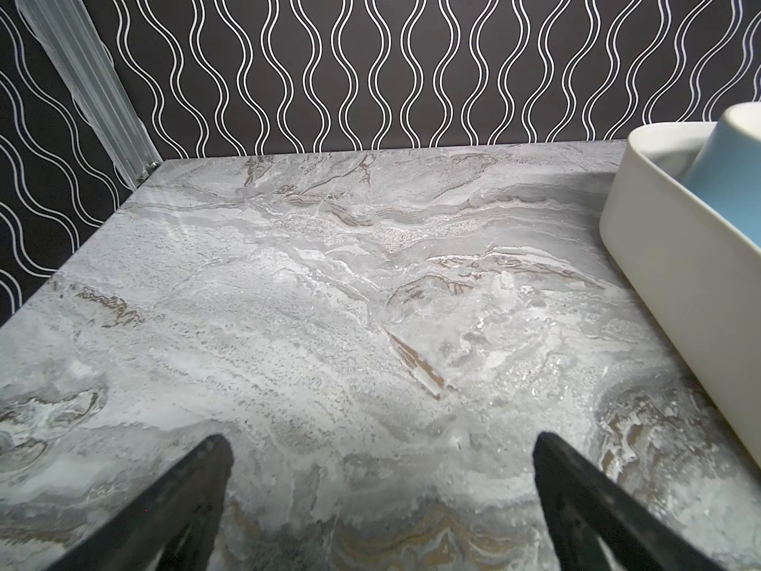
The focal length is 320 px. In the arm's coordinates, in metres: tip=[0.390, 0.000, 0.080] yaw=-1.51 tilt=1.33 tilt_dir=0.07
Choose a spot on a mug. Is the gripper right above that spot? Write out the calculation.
Mug: pixel (754, 181)
Where the gripper would land: (389, 523)
Error right in the picture ~ 0.190 m
Error up in the picture ~ 0.106 m
Picture right, in the arm's axes = (cos(yaw), sin(yaw)) = (cos(-1.51), sin(-1.51)) = (0.061, -0.998)
Picture up, in the arm's axes = (-sin(yaw), cos(yaw)) = (0.998, 0.061)
Move = error right * picture right + error up * picture up = 0.190 * (0.061, -0.998) + 0.106 * (0.998, 0.061) = (0.117, -0.183) m
Target = tip + move = (0.390, 0.000) + (0.117, -0.183) = (0.507, -0.183) m
Distance to move = sqrt(0.117**2 + (-0.183)**2) = 0.217 m
Lined up (within 0.02 m)? 0.217 >= 0.02, so no
